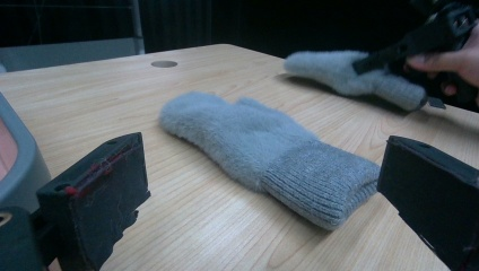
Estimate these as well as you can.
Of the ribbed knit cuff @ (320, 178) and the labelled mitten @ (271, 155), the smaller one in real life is the ribbed knit cuff.
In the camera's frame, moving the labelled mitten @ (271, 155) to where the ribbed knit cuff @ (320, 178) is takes 0.028 metres to the right, 0.013 metres down and 0.035 metres back.
